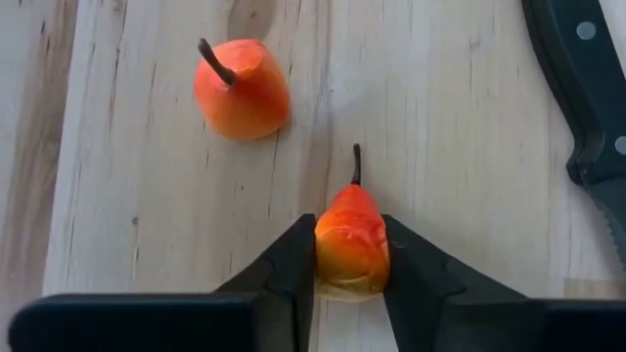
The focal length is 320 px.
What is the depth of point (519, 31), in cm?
11.6
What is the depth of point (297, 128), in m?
0.11
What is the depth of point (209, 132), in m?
0.11
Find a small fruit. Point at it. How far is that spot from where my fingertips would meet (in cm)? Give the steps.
Where the fingertips would meet: pixel (345, 234), depth ≈ 11.0 cm
Small fruit: pixel (240, 84), depth ≈ 8.5 cm
Ahead = object depth - fingertip depth = 8.5 - 11.0 = -2.5 cm
Right of the fingertips ≈ -3.0 cm
Down from the fingertips ≈ -4.4 cm
Distance = √(ahead² + right² + down²) = √((-2.5)² + (-3.0)² + (-4.4)²) = 5.9 cm
